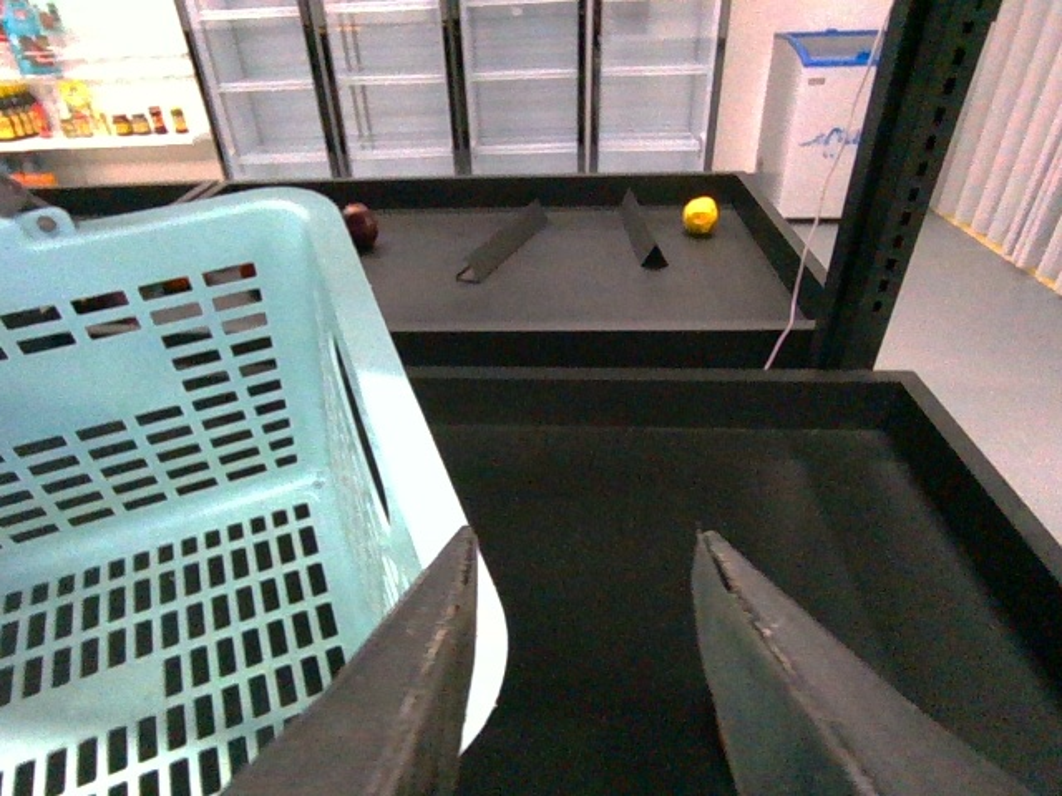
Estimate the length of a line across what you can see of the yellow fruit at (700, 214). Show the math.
Actual size ≈ 8.0 cm
Edge pixels: (700, 196), (700, 237)
Size in pixels = 237 − 196 = 41 px
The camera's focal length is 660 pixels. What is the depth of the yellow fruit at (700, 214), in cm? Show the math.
Depth = focal length × actual size ÷ size in pixels = 660 × 8.0 ÷ 41 = 128.8 cm
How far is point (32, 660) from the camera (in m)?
0.353
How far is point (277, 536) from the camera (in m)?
0.398
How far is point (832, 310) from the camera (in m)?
0.787
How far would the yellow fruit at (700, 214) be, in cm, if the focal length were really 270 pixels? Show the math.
Depth = focal length × actual size ÷ size in pixels = 270 × 8.0 ÷ 41 = 52.7 cm
